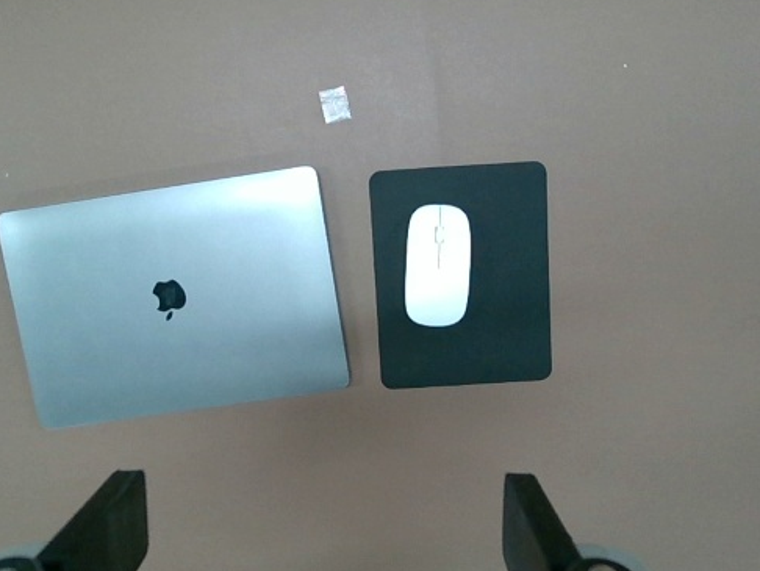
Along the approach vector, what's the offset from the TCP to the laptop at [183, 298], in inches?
15.7 in

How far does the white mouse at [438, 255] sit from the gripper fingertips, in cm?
41.5 cm

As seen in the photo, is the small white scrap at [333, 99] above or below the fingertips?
above

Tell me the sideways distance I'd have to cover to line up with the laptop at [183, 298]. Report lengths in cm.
left: 15.9 cm

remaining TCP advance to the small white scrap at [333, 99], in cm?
40.4 cm

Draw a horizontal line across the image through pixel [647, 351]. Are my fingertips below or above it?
below

